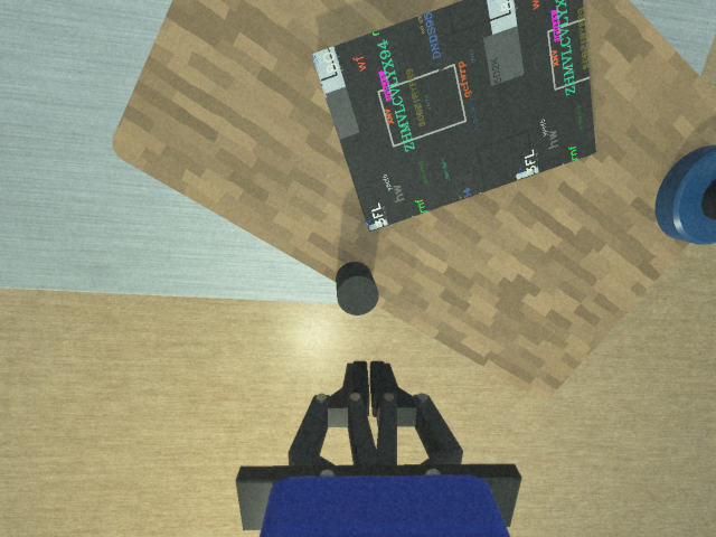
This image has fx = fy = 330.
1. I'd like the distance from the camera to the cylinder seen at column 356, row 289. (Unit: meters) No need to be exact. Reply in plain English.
It's 0.27 m away.
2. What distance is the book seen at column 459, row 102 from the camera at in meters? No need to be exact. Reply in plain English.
Somewhere near 0.26 m.
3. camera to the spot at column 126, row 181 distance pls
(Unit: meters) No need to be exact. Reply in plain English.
Roughly 0.27 m.
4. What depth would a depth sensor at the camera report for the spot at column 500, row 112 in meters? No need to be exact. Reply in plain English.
0.26 m, roughly.
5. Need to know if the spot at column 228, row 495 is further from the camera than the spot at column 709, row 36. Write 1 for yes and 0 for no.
1
